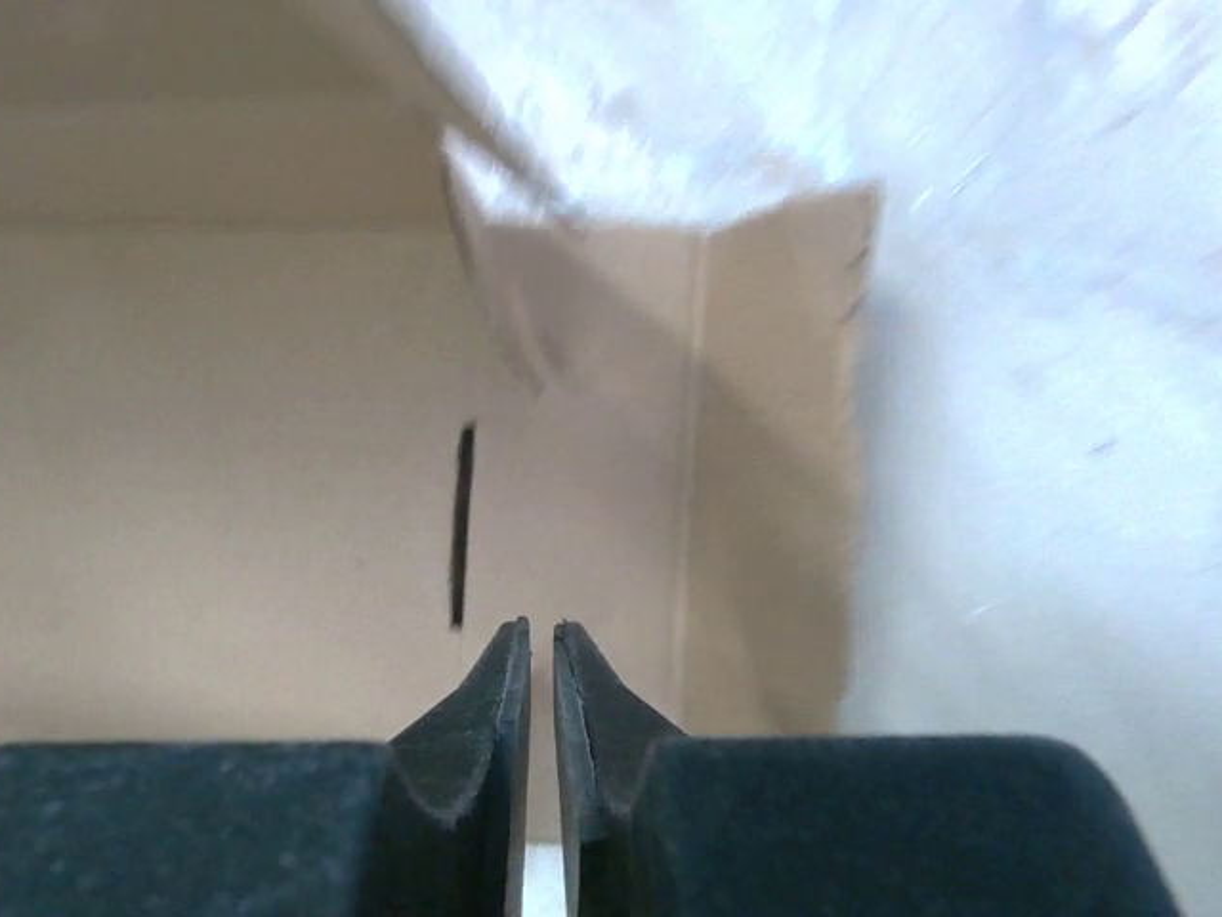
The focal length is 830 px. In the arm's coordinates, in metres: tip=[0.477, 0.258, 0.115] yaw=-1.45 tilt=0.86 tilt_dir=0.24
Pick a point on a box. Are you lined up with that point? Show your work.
Box: at (153, 396)
Where the gripper would land, going straight down: (590, 572)
Gap right in the picture ≈ -0.142 m
Gap up in the picture ≈ 0.055 m
Picture right, in the arm's axes = (cos(yaw), sin(yaw)) = (cos(-1.45), sin(-1.45)) = (0.121, -0.993)
Picture up, in the arm's axes = (-sin(yaw), cos(yaw)) = (0.993, 0.121)
Move = gap right * picture right + gap up * picture up = -0.142 * (0.121, -0.993) + 0.055 * (0.993, 0.121) = (0.037, 0.148) m
Target = tip + move = (0.477, 0.258) + (0.037, 0.148) = (0.514, 0.406) m
Length of the move = sqrt(0.037^2 + 0.148^2) = 0.153 m
Lined up (within 0.02 m)? 0.153 >= 0.02, so no
